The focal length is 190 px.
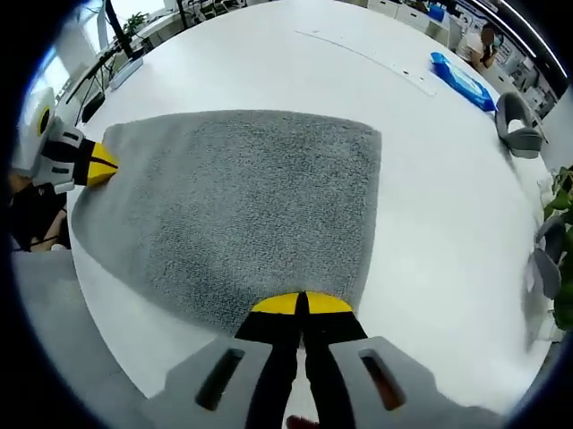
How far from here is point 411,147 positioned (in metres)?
0.164

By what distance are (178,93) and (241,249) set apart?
0.245 metres

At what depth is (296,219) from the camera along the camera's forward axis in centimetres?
12.3

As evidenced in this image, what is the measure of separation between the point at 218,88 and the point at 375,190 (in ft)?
0.719

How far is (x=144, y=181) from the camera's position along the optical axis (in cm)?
13.5

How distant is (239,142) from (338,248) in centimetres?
10.9

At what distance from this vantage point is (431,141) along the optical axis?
0.554 feet

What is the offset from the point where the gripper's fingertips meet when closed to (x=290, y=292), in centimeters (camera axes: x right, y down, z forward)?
(-1.5, -0.3, -1.7)

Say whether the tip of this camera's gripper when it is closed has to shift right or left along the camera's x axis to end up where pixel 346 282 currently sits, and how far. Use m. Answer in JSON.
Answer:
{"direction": "right", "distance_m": 0.021}

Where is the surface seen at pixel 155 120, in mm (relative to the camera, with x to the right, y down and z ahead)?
(-175, -110, 167)

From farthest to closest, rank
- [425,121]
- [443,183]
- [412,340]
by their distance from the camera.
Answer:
[425,121], [443,183], [412,340]

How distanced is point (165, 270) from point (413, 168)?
23.4 cm

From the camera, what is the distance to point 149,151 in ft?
0.472

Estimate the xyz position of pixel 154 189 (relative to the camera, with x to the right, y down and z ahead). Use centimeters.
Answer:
(-12.6, -1.7, 13.3)

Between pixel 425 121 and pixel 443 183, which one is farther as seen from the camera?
pixel 425 121

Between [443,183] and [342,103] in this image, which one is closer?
[443,183]

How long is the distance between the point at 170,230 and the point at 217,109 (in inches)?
5.45

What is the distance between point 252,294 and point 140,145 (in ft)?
0.645

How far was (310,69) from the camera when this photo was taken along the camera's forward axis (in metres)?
0.202

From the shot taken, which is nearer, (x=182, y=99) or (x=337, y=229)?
(x=337, y=229)

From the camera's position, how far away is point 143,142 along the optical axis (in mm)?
149

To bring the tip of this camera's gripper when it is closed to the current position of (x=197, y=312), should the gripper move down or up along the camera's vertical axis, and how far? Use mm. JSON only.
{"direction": "down", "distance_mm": 19}

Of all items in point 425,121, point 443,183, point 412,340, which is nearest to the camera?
point 412,340

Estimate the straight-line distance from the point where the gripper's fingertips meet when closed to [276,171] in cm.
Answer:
8.6

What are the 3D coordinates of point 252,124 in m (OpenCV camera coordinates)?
(-0.036, -0.071, 0.145)

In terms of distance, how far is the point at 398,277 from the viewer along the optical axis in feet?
0.413

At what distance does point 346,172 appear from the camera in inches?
5.18
